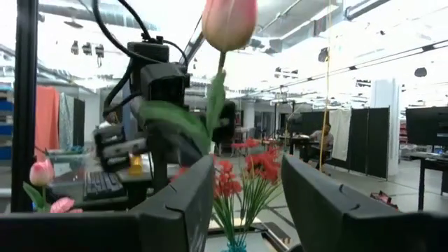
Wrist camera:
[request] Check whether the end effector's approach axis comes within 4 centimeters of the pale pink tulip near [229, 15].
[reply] No.
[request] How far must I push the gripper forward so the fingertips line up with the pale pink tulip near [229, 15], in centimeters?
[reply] ~6.9 centimeters.
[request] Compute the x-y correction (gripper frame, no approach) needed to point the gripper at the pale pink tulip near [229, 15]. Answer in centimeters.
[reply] Left: 0.9 centimeters, then up: 7.3 centimeters.
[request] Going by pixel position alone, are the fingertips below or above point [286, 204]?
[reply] Above.
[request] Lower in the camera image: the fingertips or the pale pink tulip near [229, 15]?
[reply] The fingertips.
